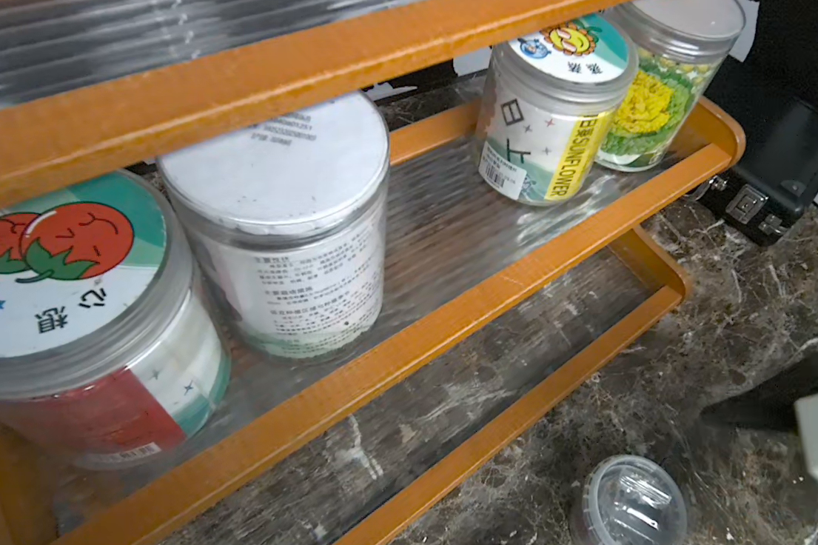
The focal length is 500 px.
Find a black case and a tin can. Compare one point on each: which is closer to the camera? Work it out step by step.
Black case: at (758, 195), depth ≈ 54.3 cm
Tin can: at (561, 75), depth ≈ 26.2 cm
Depths: 26.2 < 54.3
Closer to the camera: tin can
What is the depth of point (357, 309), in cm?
23.8
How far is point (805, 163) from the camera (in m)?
0.573
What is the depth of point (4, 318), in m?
0.147
